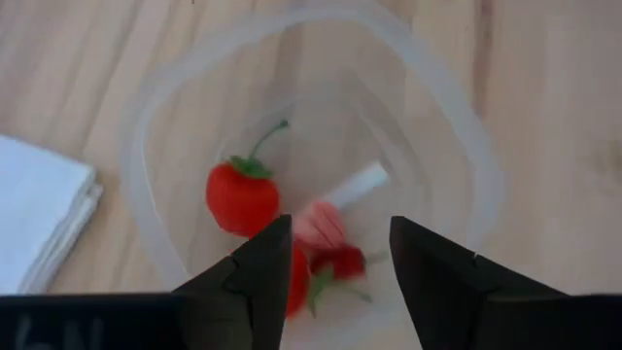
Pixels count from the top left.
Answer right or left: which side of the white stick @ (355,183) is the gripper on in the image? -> left
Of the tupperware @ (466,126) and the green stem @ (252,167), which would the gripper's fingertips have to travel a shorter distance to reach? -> green stem
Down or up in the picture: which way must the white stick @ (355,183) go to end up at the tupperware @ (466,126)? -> up
